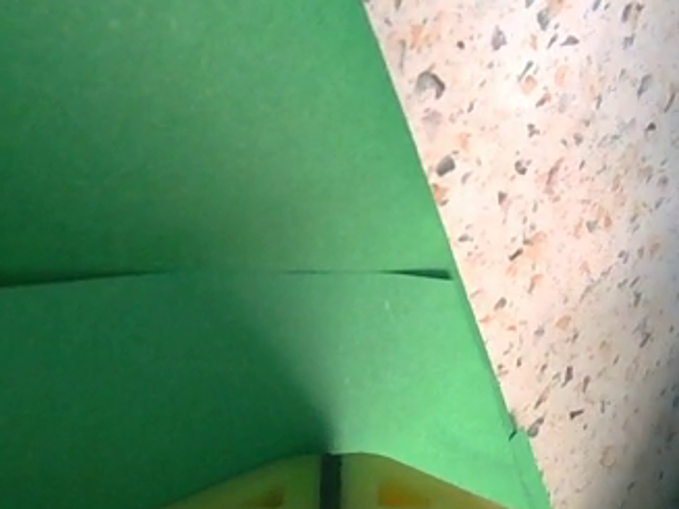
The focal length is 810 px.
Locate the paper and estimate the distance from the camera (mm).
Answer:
(28,117), 55 mm

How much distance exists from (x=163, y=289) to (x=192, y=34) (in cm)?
2.1

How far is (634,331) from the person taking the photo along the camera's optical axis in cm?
14.2

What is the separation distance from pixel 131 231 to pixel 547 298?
7.2 cm

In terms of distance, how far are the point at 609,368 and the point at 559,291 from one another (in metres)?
0.028

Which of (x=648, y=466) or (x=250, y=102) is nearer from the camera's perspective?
(x=250, y=102)

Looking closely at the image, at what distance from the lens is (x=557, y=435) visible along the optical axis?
0.135 metres

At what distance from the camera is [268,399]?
81 millimetres

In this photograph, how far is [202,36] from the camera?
62 mm

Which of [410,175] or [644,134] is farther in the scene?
[644,134]

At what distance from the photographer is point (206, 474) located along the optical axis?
3.12 inches

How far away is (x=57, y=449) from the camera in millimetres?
66

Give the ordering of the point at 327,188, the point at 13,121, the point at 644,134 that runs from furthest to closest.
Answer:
the point at 644,134, the point at 327,188, the point at 13,121

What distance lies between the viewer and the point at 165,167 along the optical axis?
0.209 ft

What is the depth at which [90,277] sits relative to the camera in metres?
0.063

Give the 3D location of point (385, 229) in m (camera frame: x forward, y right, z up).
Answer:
(0.085, 0.005, 0.003)

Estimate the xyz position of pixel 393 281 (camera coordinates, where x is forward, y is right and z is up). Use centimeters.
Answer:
(8.9, 0.6, -0.3)
